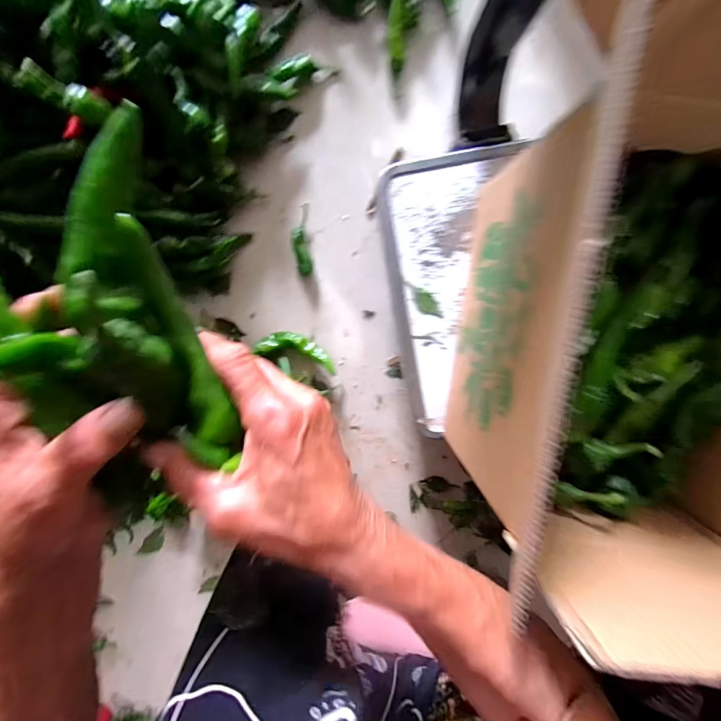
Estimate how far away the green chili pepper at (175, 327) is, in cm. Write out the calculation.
Edges: (118, 214), (226, 446)
True size: about 12.6 cm
Size in pixels = sqrt((226 - 118)^2 + (446 - 214)^2) = 256 px
Focal length: about 370 px
Distance = focal length * true size / size in pixels = 370 * 12.6 / 256 = 18.2 cm
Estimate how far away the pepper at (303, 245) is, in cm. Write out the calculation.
Edges: (302, 205), (308, 278)
True size: about 10.4 cm
Size in pixels = sqrt((308 - 302)^2 + (278 - 205)^2) = 73 px
Distance = focal length * true size / size in pixels = 370 * 10.4 / 73 = 52.7 cm
